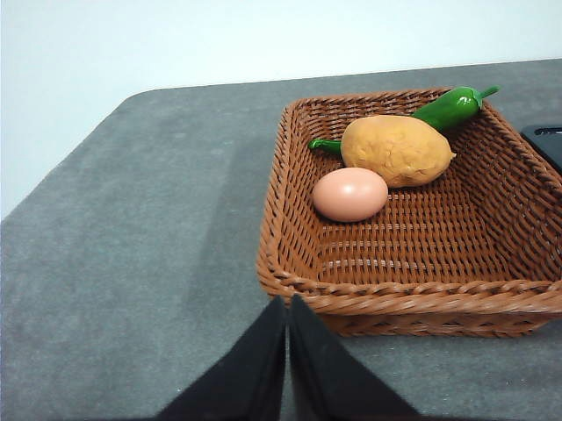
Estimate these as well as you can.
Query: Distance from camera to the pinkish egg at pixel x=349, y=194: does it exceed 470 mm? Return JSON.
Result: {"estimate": false}
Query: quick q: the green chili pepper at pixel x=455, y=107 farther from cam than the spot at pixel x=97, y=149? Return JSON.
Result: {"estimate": false}
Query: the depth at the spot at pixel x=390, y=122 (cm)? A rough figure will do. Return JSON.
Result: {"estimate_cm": 34}
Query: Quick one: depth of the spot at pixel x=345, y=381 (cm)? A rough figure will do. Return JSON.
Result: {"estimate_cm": 8}
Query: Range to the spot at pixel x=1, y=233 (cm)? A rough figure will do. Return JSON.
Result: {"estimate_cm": 36}
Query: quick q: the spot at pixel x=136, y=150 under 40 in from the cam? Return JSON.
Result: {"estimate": true}
